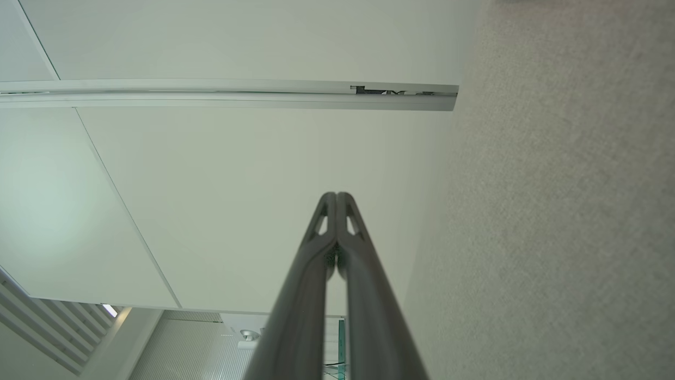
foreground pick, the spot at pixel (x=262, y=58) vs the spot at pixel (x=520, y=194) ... The spot at pixel (x=520, y=194).
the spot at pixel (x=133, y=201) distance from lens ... 34.9 in.
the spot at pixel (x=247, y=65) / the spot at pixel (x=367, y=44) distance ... 11.1 in.
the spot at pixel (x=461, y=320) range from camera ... 12.0 in.
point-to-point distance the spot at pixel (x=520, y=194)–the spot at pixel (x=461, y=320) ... 6.9 in.
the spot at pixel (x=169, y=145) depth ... 29.6 in.
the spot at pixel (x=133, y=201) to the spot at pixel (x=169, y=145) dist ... 11.7 in.
